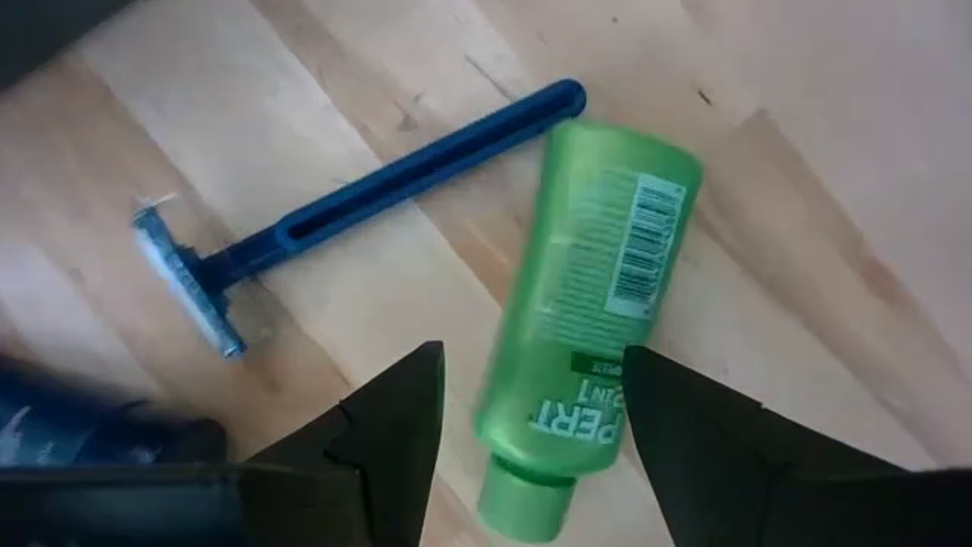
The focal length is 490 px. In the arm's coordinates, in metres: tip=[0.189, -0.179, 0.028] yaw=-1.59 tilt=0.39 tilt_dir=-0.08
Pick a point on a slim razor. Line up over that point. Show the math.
Slim razor: pixel (201, 275)
Spot straight below the gripper: (535, 364)
Error right in the image ≈ -0.081 m
Error up in the image ≈ 0.019 m
Image right, in the arm's axes = (cos(yaw), sin(yaw)) = (cos(-1.59), sin(-1.59)) = (-0.019, -1.000)
Image up, in the arm's axes = (-sin(yaw), cos(yaw)) = (1.000, -0.019)
Move = error right * image right + error up * image up = -0.081 * (-0.019, -1.000) + 0.019 * (1.000, -0.019) = (0.021, 0.081) m
Goal = tip + move = (0.189, -0.179) + (0.021, 0.081) = (0.210, -0.098) m
Length of the move = sqrt(0.021^2 + 0.081^2) = 0.084 m
Lined up before moving (within 0.02 m)? 0.084 >= 0.02, so no
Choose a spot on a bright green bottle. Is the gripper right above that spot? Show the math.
Bright green bottle: pixel (618, 184)
Spot straight below the gripper: (535, 364)
Error right in the image ≈ 0.018 m
Error up in the image ≈ 0.039 m
Image right, in the arm's axes = (cos(yaw), sin(yaw)) = (cos(-1.59), sin(-1.59)) = (-0.019, -1.000)
Image up, in the arm's axes = (-sin(yaw), cos(yaw)) = (1.000, -0.019)
Move = error right * image right + error up * image up = 0.018 * (-0.019, -1.000) + 0.039 * (1.000, -0.019) = (0.039, -0.019) m
Goal = tip + move = (0.189, -0.179) + (0.039, -0.019) = (0.228, -0.198) m
Length of the move = sqrt(0.039^2 + (-0.019)^2) = 0.043 m
Lined up (within 0.02 m)? 0.043 >= 0.02, so no
